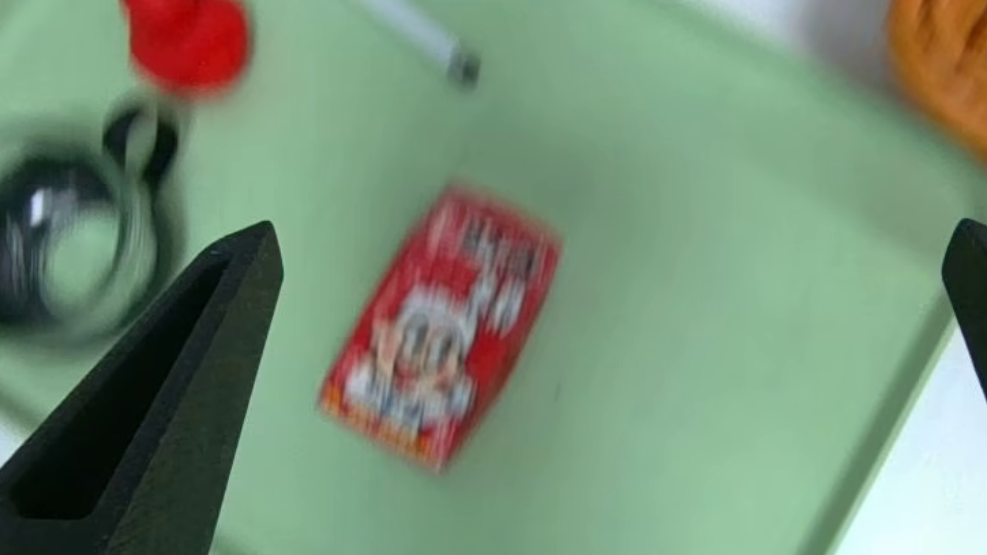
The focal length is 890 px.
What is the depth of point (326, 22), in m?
0.35
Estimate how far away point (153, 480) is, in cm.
7.9
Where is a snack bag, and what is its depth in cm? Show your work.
Position in the image: (445, 325)
Edges: (380, 441), (510, 209)
Size in the image = sqrt((510 - 380)^2 + (441 - 209)^2) = 266 px
Real size: about 9.0 cm
Depth = focal length * real size / size in the image = 890 * 9.0 / 266 = 30.1 cm
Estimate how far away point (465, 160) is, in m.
0.34
